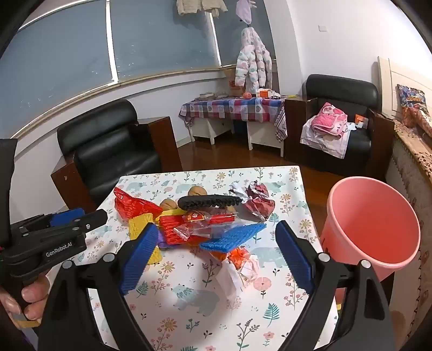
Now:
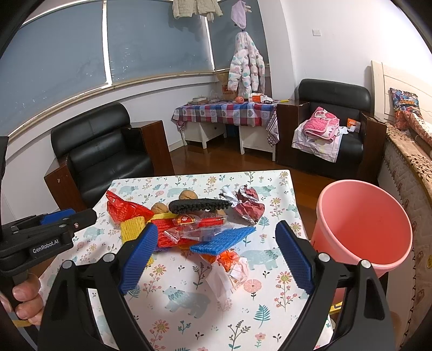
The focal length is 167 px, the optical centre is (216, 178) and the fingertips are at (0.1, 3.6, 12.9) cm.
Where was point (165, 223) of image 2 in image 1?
[174, 220]
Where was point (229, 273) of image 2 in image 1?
[239, 271]
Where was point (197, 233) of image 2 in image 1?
[208, 230]
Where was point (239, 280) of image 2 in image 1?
[249, 278]
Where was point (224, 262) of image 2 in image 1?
[234, 259]
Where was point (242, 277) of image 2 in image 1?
[253, 275]
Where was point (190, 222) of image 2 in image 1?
[200, 218]
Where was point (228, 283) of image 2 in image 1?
[238, 281]
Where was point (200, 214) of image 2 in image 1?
[210, 210]
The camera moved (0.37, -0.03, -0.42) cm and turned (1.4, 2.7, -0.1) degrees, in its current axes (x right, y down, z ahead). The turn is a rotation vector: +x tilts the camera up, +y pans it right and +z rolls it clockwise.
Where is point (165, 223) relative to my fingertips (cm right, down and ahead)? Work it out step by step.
Same point in image 1: (174, 220)
Lens distortion: small
With the camera's turn undone = (174, 220) rotated by (-1.4, -2.7, 0.1) degrees = (165, 225)
Shift in y = 225 − 223 = 2 px, too small to triangulate
Estimated depth ≈ 23.8 cm
Right of the camera ≈ -7.8 cm
Down from the camera ≈ 6.9 cm
Offset = (right, down, depth) − fingertips = (-7.8, 6.9, 23.8) − (0.1, 3.6, 12.9) = (-7.9, 3.3, 10.9) cm
Would the fingertips close on that exact spot? no
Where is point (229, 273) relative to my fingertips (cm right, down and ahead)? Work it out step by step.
Same point in image 1: (239, 271)
Lens distortion: too large to triangulate
Estimated depth ≈ 16.7 cm
Right of the camera ≈ 1.4 cm
Down from the camera ≈ 10.9 cm
Offset = (right, down, depth) − fingertips = (1.4, 10.9, 16.7) − (0.1, 3.6, 12.9) = (1.3, 7.3, 3.8) cm
Would the fingertips close on that exact spot? no
